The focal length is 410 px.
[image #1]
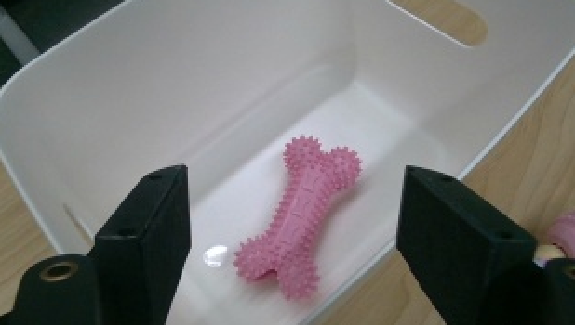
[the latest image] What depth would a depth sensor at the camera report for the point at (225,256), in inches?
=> The point at (225,256) sits 11.3 inches from the camera.
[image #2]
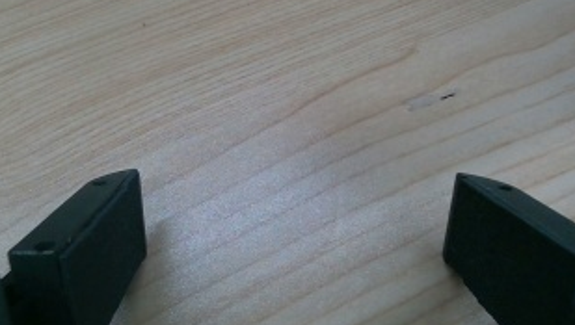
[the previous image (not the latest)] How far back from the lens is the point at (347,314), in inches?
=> The point at (347,314) appears at a camera distance of 10.7 inches.
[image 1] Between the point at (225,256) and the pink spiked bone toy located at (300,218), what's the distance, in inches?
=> Between the point at (225,256) and the pink spiked bone toy located at (300,218), the distance is 2.5 inches.
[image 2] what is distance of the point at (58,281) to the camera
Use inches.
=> Looking through the camera, the point at (58,281) is about 2.3 inches away.
